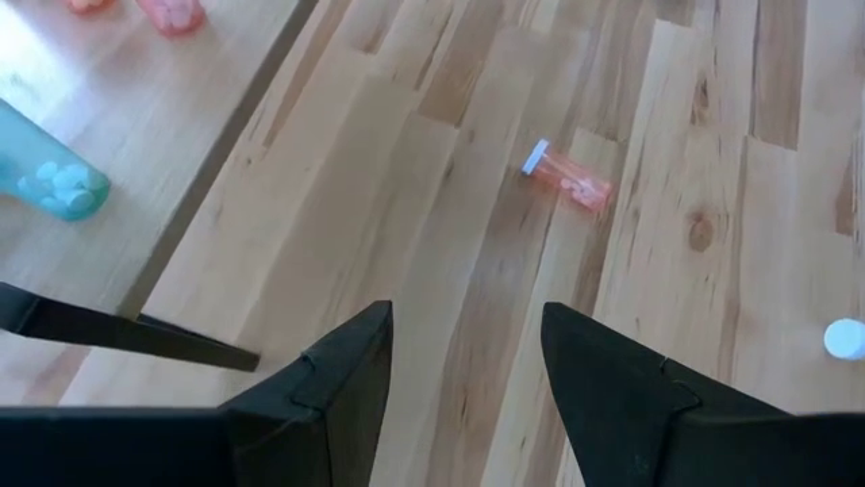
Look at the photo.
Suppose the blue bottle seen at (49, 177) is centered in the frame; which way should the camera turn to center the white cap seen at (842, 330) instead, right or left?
right
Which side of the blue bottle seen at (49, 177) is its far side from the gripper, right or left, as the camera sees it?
left
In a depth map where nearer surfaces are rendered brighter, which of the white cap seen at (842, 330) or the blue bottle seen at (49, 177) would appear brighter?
the blue bottle
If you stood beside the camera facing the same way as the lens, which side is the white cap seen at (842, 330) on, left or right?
right
